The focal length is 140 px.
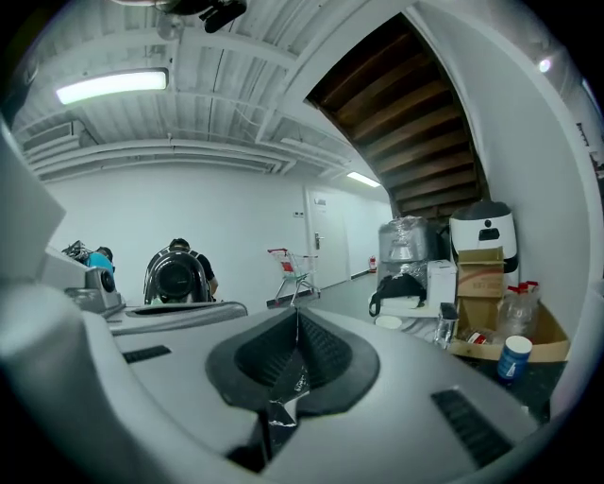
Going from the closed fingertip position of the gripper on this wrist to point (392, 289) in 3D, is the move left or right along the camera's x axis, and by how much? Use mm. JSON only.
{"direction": "right", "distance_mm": 685}

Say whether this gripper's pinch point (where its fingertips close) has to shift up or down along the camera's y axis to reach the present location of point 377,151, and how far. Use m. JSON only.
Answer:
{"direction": "up", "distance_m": 1.077}

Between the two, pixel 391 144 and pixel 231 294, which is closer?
pixel 391 144

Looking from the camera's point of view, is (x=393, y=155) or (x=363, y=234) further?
(x=363, y=234)

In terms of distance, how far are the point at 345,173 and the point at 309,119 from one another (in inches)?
59.49

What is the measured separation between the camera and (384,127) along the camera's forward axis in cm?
116.9

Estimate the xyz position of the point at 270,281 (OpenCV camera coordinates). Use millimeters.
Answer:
(-471, 665, 2154)

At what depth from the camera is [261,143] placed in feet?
5.27

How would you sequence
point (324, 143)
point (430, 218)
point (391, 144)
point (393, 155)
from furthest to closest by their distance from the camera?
point (324, 143) → point (430, 218) → point (393, 155) → point (391, 144)

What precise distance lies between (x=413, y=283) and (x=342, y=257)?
214.5 centimetres

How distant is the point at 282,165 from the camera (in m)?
2.25

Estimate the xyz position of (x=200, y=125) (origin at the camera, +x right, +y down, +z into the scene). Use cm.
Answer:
(-131.6, -149.4, 134.5)

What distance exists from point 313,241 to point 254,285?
1314 millimetres

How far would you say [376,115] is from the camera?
43.87 inches

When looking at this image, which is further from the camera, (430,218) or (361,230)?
(361,230)

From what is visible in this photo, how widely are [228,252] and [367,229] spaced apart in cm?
339.1

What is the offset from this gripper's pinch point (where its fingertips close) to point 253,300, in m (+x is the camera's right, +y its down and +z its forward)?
(-0.698, 0.866, 1.875)

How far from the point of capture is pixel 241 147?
62.16 inches

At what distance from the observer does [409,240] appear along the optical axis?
1114mm

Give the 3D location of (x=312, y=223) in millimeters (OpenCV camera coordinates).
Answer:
(236, -290, 2703)

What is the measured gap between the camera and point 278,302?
7.114 feet

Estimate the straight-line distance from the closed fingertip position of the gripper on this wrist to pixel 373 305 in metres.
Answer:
1.14

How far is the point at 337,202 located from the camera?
3.13 metres

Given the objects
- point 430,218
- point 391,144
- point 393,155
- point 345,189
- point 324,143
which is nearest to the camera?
point 391,144

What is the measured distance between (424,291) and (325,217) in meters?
2.26

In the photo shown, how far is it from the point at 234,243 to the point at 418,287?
2.14 m

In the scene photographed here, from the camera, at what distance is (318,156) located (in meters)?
2.07
